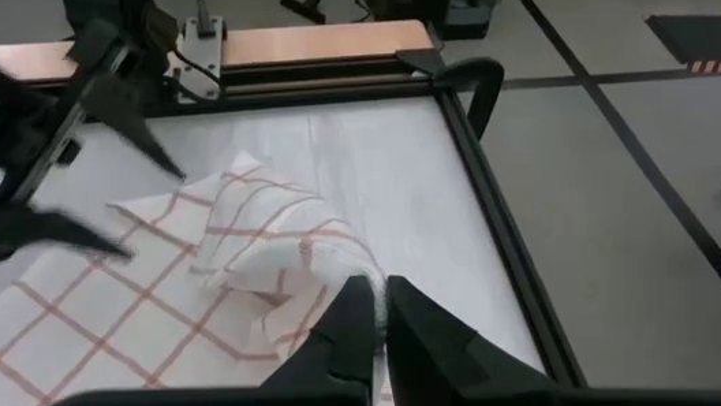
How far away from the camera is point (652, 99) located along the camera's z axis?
210.0 cm

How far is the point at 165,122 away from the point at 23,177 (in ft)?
0.926

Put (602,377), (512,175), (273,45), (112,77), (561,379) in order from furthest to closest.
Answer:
1. (512,175)
2. (602,377)
3. (273,45)
4. (561,379)
5. (112,77)

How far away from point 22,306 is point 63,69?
34.9cm

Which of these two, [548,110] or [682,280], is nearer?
[682,280]

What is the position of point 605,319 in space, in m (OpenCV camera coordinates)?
(0.760, 0.362, 1.398)

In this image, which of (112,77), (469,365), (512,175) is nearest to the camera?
(469,365)

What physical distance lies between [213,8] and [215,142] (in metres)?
2.127

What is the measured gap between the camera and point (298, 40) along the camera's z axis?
2.145 feet

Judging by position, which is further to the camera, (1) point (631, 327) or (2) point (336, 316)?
(1) point (631, 327)

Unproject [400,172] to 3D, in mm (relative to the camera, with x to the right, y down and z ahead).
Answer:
(45, -34, 509)

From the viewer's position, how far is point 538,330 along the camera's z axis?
389 mm

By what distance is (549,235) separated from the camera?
1.582 meters

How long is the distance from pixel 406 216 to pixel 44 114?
326 mm

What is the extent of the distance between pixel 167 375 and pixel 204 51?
1.406 ft

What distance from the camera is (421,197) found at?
0.487 m

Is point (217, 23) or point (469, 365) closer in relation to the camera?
point (469, 365)

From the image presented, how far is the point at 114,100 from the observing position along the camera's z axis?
0.898ft

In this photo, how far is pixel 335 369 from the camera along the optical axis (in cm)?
6.2

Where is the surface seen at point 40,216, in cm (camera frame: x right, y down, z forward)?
(-20.7, 0.9, 27.3)

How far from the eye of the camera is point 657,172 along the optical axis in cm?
181.0

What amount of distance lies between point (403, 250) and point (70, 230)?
287 millimetres

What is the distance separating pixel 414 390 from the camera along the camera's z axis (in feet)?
0.247
